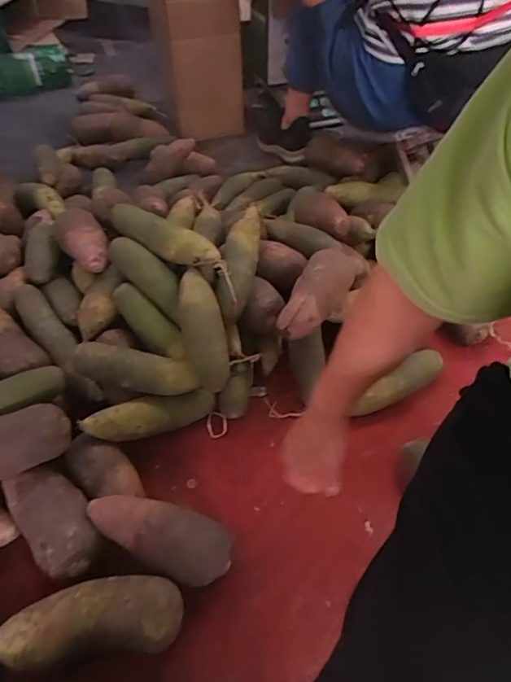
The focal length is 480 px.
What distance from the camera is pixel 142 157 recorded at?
1324 mm

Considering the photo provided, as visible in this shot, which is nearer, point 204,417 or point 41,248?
point 204,417

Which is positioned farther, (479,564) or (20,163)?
(20,163)

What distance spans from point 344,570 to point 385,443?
19.2cm

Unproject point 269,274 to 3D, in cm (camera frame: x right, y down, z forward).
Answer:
(2.4, -11.0, 79.9)

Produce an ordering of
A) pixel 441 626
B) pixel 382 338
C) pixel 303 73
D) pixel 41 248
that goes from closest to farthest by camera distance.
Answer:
pixel 441 626
pixel 382 338
pixel 41 248
pixel 303 73

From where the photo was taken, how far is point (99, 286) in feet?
2.43

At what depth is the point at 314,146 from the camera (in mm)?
1196

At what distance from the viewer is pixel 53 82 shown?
172.2cm

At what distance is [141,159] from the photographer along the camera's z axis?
52.10 inches

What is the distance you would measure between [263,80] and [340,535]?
1540mm

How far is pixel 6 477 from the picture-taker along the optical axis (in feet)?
2.04

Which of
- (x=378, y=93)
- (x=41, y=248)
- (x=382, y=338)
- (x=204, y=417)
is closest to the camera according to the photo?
(x=382, y=338)

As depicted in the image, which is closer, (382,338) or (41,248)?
(382,338)

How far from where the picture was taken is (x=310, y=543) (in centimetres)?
63.3

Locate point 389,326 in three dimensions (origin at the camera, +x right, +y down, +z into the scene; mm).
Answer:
(117, -12, 418)

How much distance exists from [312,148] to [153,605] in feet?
3.46

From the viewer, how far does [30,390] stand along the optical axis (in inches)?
26.12

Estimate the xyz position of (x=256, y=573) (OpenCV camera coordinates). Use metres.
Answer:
(0.002, 0.293, 0.605)

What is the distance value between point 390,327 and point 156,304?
0.42 metres

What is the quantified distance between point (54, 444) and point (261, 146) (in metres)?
1.01

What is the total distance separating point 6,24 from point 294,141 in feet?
3.51

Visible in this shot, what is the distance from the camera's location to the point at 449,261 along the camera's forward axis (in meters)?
0.27
